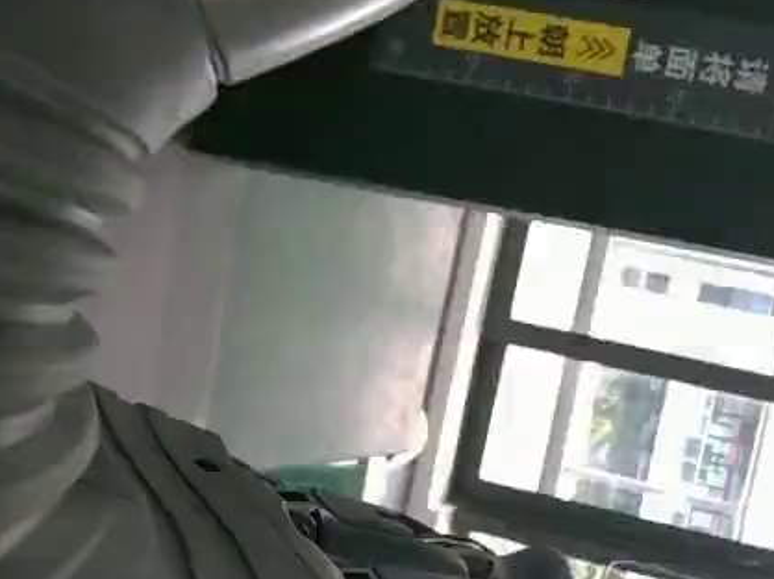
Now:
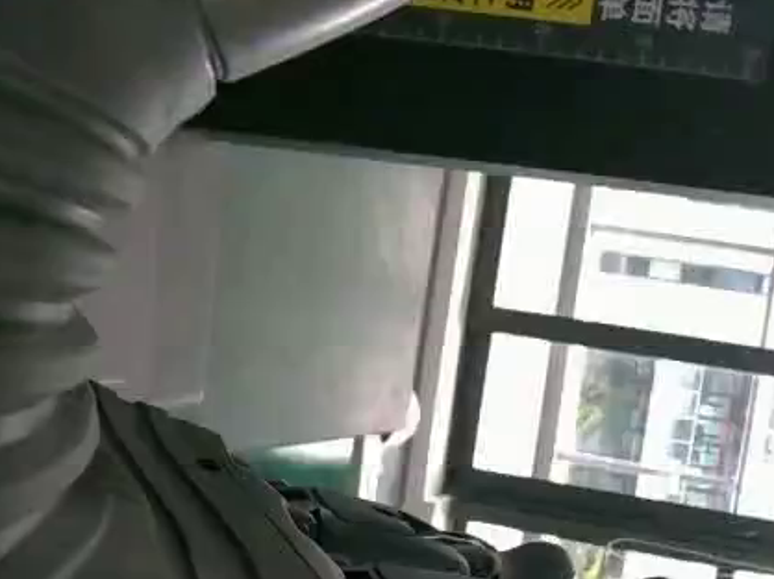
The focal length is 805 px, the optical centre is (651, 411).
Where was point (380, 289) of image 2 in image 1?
[394, 309]
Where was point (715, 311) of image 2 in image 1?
[732, 334]
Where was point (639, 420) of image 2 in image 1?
[649, 437]
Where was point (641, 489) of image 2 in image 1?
[646, 507]
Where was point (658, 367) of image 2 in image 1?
[670, 386]
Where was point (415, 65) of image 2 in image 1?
[440, 104]
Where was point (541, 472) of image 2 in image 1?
[547, 486]
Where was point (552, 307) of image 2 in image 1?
[569, 323]
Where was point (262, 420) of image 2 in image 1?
[266, 436]
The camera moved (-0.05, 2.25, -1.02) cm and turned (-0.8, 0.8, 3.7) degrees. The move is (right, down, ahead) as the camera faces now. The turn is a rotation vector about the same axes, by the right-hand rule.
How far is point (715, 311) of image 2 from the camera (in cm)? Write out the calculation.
Same point in image 1: (732, 334)
Lens distortion: small
Without the rotation = (732, 334) rotated by (0.8, -0.8, -3.7) degrees = (715, 318)
Disparity in y = 318 - 311 = 7 px, too small to triangulate
Depth ≈ 225.0 cm
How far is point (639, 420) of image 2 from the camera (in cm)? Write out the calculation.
Same point in image 1: (649, 437)
Lens distortion: small
Without the rotation = (649, 437) rotated by (0.8, -0.8, -3.7) degrees = (639, 426)
Disparity in y = 426 - 420 = 6 px, too small to triangulate
Depth ≈ 228.4 cm
